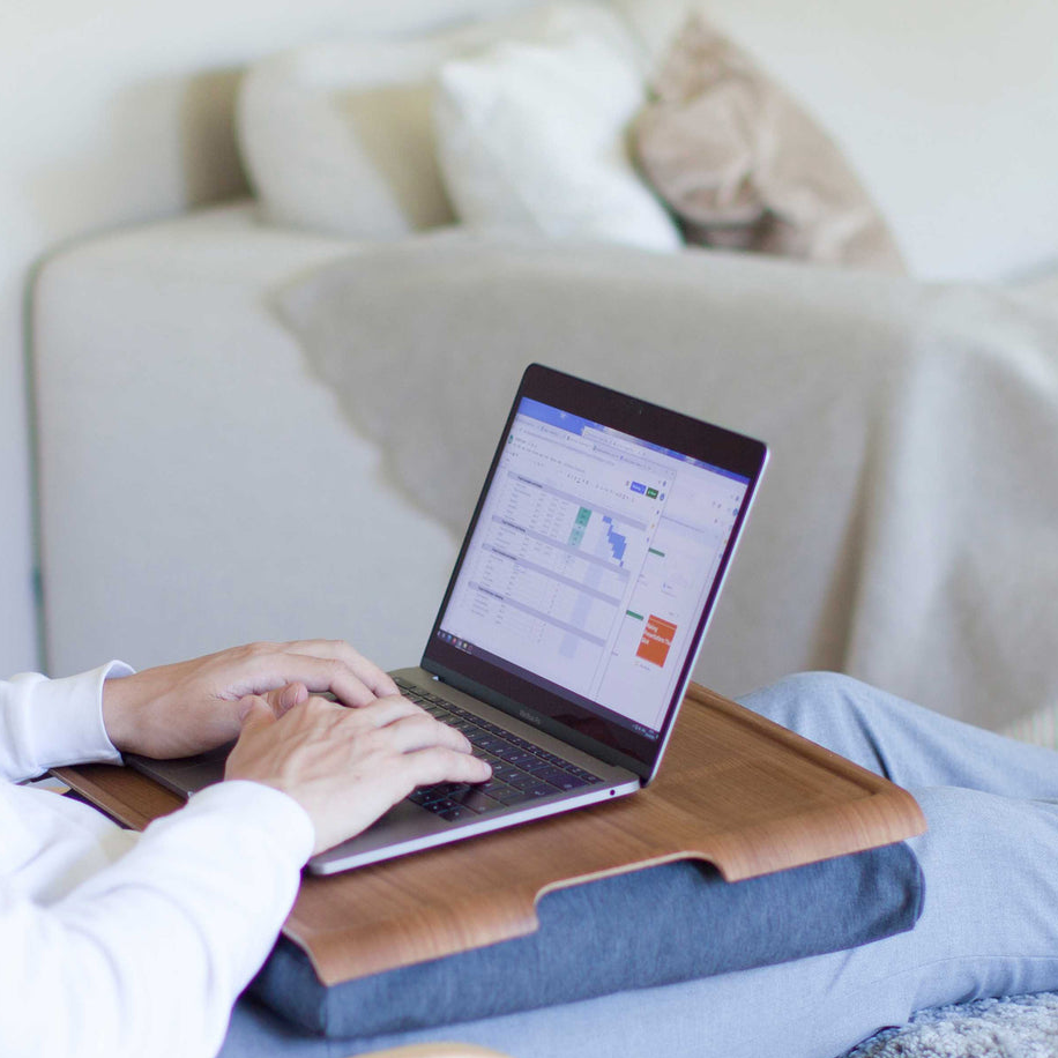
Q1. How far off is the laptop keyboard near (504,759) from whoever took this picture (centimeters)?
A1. Around 153.9 cm.

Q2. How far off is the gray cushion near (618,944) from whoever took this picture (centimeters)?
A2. Around 140.2 cm.

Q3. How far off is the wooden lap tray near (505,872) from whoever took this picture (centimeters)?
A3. Around 138.9 cm.

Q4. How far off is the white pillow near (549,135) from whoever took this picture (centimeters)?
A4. Around 274.5 cm.

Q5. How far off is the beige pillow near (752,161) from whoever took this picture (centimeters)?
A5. Around 285.5 cm.

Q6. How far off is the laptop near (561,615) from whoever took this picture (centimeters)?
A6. Around 158.5 cm.

